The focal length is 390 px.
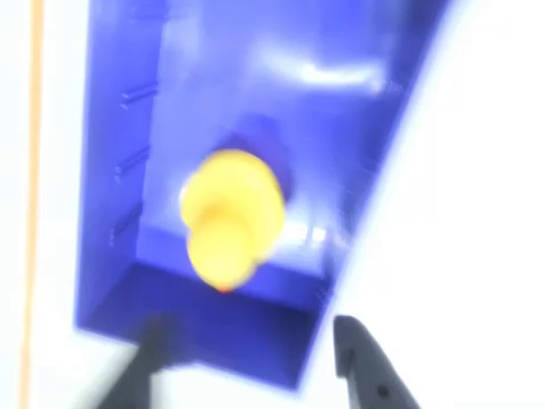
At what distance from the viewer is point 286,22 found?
0.206 m

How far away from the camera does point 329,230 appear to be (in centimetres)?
22.8

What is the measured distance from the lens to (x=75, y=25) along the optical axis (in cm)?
23.3

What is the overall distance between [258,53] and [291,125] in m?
0.041

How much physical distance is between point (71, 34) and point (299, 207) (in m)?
0.171

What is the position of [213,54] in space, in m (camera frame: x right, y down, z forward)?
(-0.032, -0.081, 0.214)

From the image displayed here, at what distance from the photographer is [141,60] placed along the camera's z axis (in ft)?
0.656

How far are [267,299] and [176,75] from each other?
0.467ft

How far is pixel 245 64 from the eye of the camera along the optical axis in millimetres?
213

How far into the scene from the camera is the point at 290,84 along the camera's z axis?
21.3cm

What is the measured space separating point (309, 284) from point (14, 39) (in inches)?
9.22

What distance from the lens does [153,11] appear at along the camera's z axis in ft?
0.657

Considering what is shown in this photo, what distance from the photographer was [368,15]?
201 mm

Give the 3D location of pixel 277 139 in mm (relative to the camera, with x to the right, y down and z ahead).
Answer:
(2, -36, 220)
